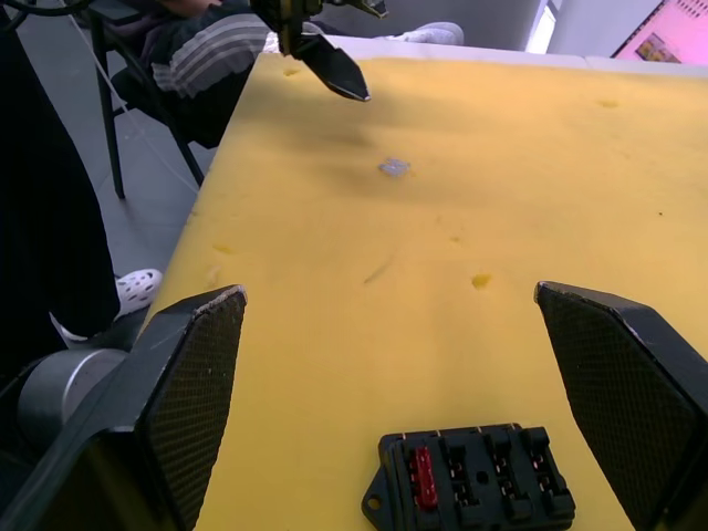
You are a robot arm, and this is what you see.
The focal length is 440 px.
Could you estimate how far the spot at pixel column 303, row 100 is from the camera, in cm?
37.4 cm.
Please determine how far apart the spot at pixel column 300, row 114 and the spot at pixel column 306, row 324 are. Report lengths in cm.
20.8 cm.
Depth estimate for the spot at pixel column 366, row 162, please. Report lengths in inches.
12.6 in.
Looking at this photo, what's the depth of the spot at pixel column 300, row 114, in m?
0.359 m.
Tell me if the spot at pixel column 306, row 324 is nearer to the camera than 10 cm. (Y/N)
N.
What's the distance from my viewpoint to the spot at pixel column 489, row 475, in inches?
6.2 in.
